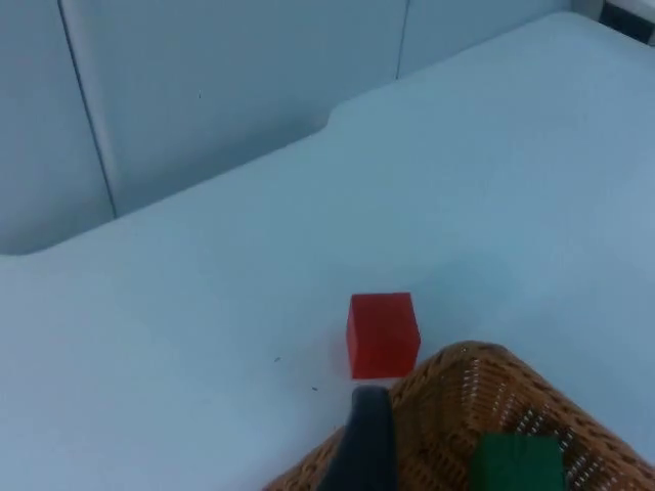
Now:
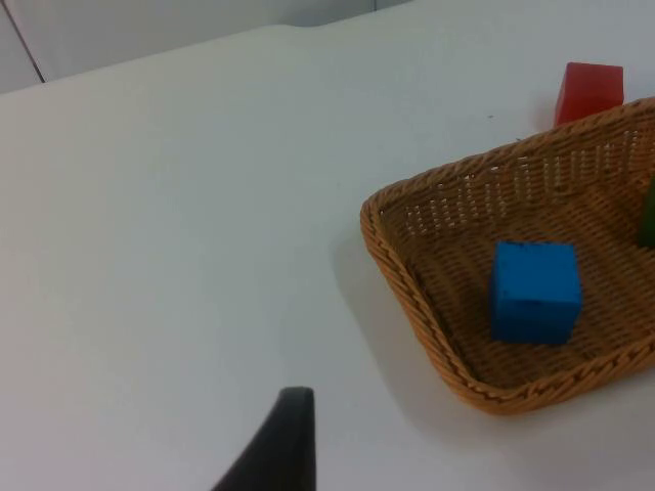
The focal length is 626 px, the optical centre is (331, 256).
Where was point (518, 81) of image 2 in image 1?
[299, 301]
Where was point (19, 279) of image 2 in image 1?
out of view
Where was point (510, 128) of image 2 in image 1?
[302, 373]
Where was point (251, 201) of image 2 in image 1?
out of view
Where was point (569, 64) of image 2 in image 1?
[354, 297]
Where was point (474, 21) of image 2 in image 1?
[235, 221]
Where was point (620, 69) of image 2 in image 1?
[408, 295]
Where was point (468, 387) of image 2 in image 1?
out of view
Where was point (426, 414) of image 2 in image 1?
out of view
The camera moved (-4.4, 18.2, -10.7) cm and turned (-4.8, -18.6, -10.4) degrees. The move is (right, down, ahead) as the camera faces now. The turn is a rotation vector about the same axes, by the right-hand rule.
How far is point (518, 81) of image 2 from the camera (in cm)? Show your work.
Same point in image 1: (299, 301)
Lens distortion: small
Corrected for the turn = (299, 301) rotated by (4.8, 18.6, 10.4) degrees = (502, 261)
Disparity in y = 261 - 81 = 180 px
Pixels from centre = 261 - 256 = 5 px
Depth = (focal length * move down - pixels from centre * move ahead) / disparity = (626 * 18.2 - 5 * (-10.7)) / 180 = (11393.2 - (-53.5)) / 180 = 11446.7 / 180 = 63.6 cm
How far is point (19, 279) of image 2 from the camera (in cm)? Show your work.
Same point in image 1: out of view, so can't triangulate
Estimated depth ~ 52.1 cm
